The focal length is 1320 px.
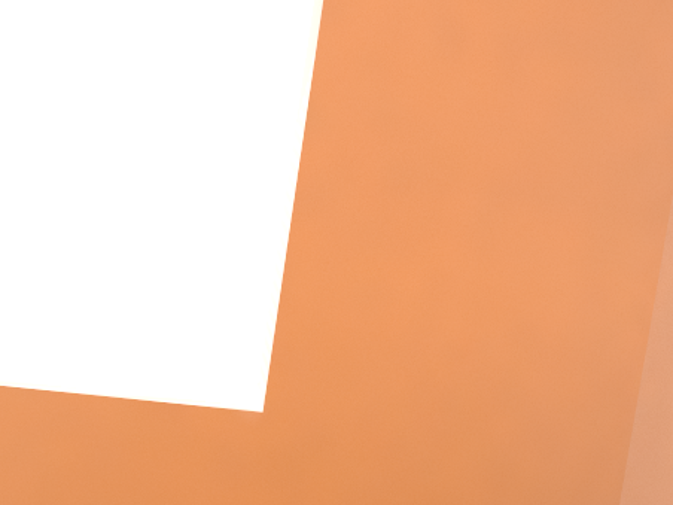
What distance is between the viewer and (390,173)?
3.64 meters

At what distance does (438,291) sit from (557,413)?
529 mm

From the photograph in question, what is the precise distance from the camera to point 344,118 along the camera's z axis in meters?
3.59

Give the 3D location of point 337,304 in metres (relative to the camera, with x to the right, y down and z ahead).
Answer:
(0.00, 0.14, 3.62)

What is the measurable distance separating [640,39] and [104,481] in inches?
77.0

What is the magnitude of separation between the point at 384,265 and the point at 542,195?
0.51 metres

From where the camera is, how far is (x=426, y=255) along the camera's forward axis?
369 centimetres

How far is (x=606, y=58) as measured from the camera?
3.81 meters

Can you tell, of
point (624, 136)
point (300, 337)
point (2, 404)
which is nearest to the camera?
point (2, 404)

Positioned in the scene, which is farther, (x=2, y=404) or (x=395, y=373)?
(x=395, y=373)

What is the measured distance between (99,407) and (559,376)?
1330 millimetres

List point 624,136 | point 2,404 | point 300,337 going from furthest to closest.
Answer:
point 624,136, point 300,337, point 2,404

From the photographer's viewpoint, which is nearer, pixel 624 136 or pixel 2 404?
pixel 2 404

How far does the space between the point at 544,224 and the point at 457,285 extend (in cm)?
31

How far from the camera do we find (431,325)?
3.70 metres

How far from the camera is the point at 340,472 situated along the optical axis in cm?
366

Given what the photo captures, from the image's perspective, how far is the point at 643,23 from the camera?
3833mm

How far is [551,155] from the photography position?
378 cm

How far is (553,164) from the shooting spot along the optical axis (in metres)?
3.78

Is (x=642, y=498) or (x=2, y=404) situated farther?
(x=642, y=498)

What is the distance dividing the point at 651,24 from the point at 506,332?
38.6 inches

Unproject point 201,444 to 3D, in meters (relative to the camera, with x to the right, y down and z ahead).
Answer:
(-0.36, 0.52, 3.53)

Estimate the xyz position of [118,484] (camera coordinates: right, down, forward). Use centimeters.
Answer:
(-58, 62, 347)
